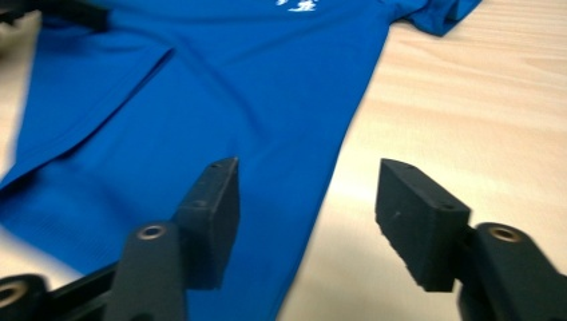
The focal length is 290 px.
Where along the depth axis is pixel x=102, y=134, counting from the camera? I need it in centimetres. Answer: The distance between the lens and pixel x=102, y=134 is 19.9cm.
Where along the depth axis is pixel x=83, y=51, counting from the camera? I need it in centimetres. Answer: The distance between the lens and pixel x=83, y=51 is 25.9cm.
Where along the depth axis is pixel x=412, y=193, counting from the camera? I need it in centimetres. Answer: The distance between the lens and pixel x=412, y=193 is 7.8cm.
